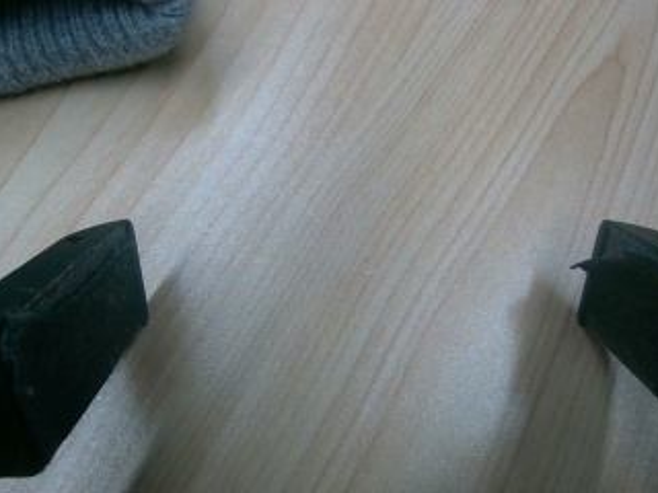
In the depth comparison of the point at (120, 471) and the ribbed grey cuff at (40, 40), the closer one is the point at (120, 471).
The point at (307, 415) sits 90 millimetres from the camera.
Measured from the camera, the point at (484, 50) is 124 millimetres away.
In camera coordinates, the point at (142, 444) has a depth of 88 millimetres.
